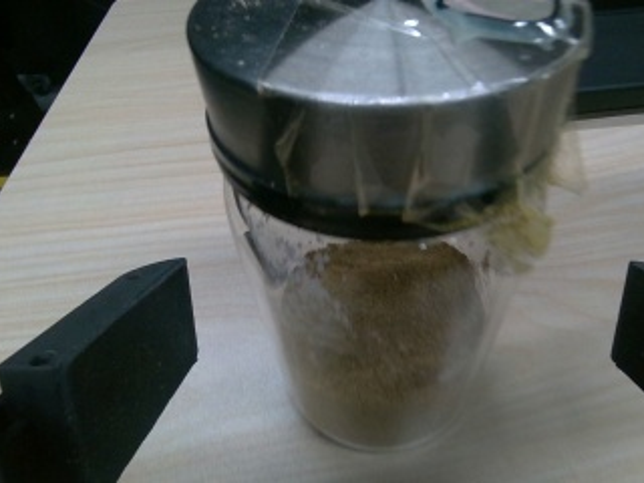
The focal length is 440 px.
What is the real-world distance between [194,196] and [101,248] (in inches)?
1.86

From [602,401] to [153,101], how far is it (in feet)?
0.936

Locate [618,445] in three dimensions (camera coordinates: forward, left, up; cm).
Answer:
(12.1, -8.8, -6.1)

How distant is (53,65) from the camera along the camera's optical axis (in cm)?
152.1

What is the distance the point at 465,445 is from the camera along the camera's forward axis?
12.8 centimetres

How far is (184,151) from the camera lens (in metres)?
0.248

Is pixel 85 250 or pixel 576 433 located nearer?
pixel 576 433

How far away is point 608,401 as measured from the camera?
130 millimetres

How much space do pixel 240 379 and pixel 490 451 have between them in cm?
8.5

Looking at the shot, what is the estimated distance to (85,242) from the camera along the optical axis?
0.208 meters

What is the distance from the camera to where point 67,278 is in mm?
194

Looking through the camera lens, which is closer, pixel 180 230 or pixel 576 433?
pixel 576 433

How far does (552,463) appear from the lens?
0.395 ft

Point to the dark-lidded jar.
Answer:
(389, 202)

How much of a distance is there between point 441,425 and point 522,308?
5.6 centimetres

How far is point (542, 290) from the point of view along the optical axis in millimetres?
161

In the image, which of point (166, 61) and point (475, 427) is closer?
point (475, 427)

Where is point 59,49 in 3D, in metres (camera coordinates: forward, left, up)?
(1.482, 0.840, 0.619)
